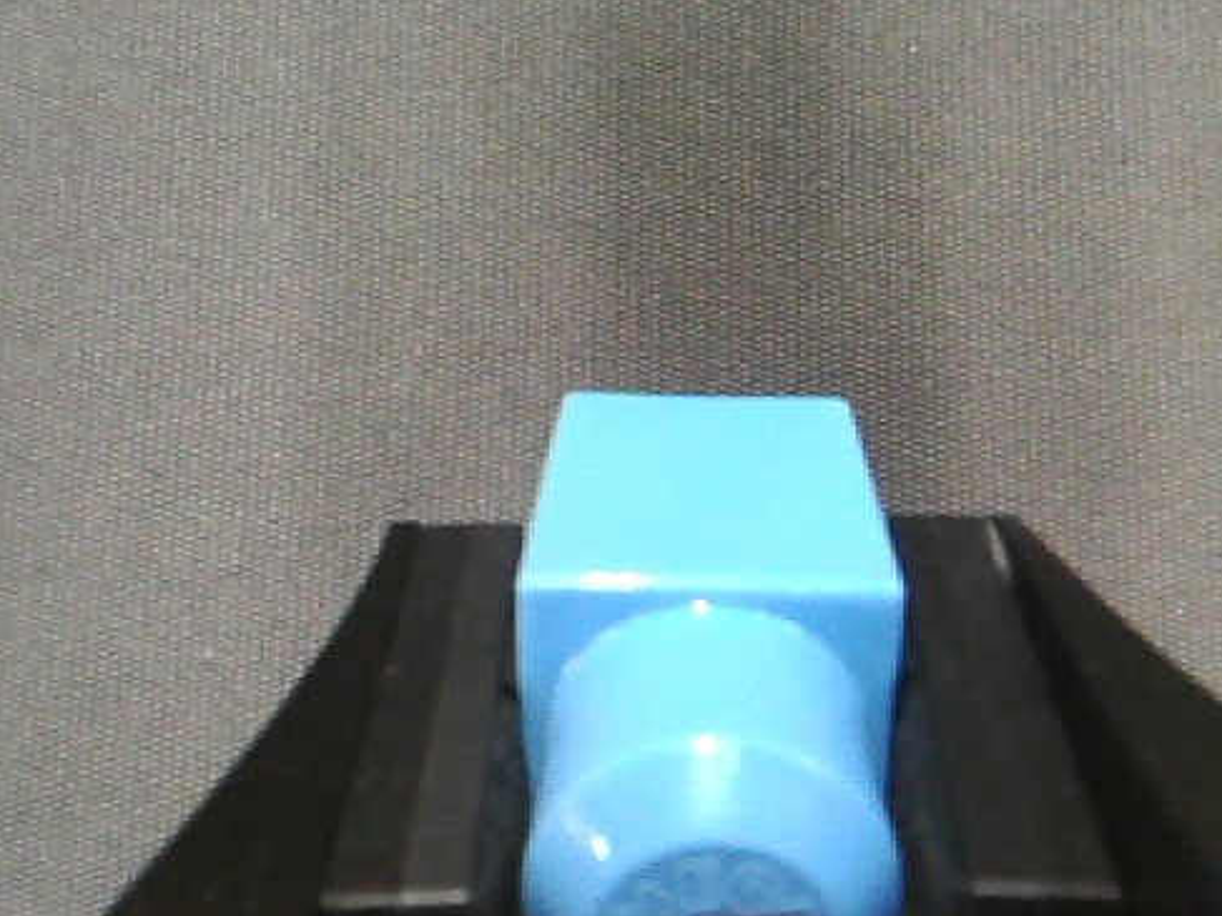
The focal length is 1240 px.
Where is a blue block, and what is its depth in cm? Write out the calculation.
Pixel: (713, 596)
Edges: (518, 657), (899, 657)
Span in the image = 899 - 518 = 381 px
Actual span: about 2.6 cm
Distance from the camera = focal length * actual span / span in the image = 1240 * 2.6 / 381 = 8.5 cm
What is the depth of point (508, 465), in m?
0.252
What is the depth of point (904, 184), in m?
0.256
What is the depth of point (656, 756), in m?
0.074
